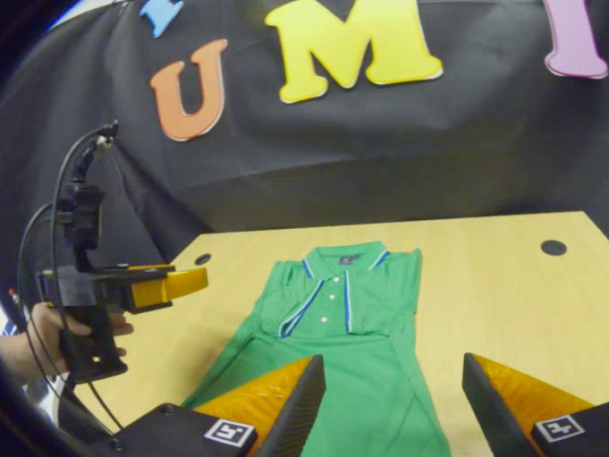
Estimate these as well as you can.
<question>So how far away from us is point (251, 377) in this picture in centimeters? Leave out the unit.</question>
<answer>36.7</answer>
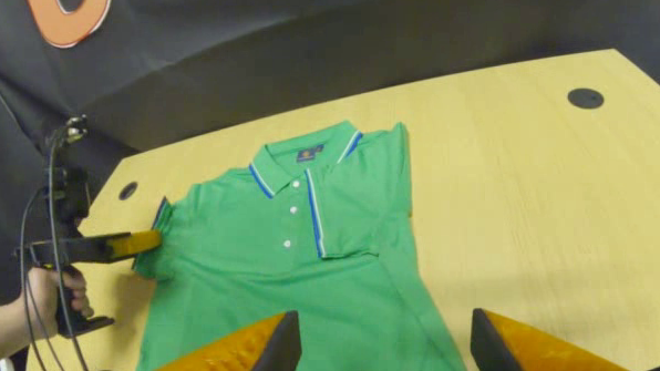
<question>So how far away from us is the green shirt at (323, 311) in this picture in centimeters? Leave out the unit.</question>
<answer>32.6</answer>
